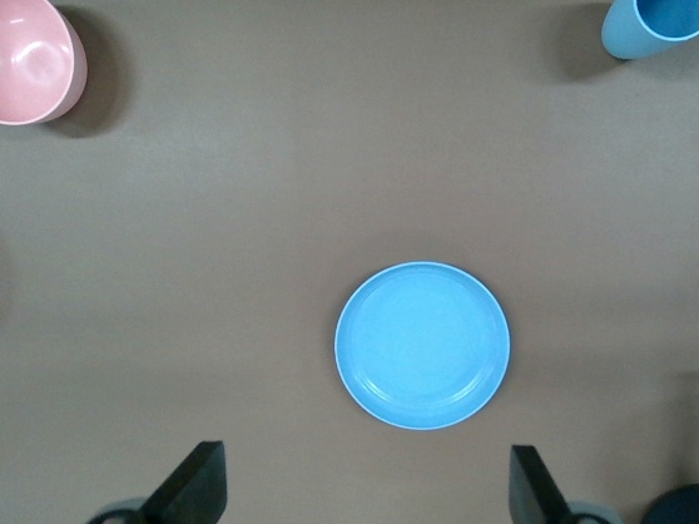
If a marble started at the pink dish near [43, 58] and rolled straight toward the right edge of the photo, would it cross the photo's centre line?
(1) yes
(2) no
1
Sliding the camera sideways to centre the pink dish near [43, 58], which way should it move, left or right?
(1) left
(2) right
1
